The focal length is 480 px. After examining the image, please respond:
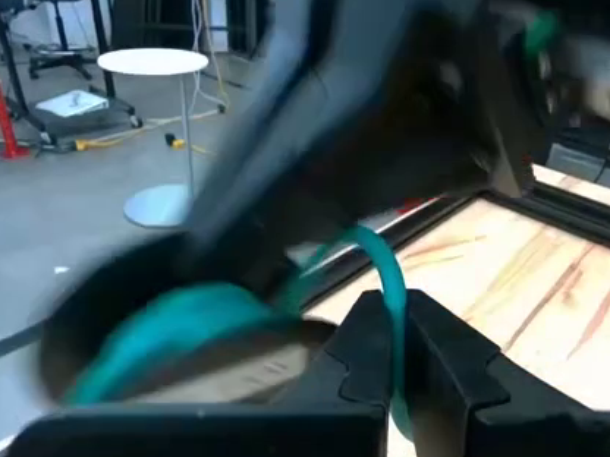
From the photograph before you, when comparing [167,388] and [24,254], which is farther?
[24,254]

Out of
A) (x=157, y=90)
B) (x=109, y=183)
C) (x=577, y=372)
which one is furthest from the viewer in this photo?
(x=157, y=90)

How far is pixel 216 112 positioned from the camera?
349.7 cm

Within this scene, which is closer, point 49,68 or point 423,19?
point 423,19

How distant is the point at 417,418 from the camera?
0.08m

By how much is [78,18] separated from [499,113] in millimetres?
4443

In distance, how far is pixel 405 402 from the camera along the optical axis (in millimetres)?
90

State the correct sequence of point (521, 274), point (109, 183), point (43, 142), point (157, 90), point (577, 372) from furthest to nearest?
point (157, 90) → point (43, 142) → point (109, 183) → point (521, 274) → point (577, 372)

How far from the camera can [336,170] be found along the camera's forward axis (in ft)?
0.33

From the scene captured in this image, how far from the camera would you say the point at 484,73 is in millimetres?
81

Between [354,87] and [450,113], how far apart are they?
23 millimetres

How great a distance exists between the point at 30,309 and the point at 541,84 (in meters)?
1.78

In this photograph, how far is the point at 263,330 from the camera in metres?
0.09

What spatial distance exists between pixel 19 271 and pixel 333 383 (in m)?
1.98

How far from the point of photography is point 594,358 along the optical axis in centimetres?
36.7

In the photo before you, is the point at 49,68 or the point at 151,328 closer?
the point at 151,328

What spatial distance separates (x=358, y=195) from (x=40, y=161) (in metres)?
2.85

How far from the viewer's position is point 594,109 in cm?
8.7

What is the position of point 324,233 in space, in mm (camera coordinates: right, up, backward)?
(5, -1, -110)

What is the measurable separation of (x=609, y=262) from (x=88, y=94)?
10.734 ft

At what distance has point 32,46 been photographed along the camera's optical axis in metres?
3.84

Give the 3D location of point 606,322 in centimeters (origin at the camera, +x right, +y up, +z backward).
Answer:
(27.1, -8.5, -40.4)

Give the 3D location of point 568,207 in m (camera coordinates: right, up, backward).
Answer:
(0.328, 0.027, -0.566)
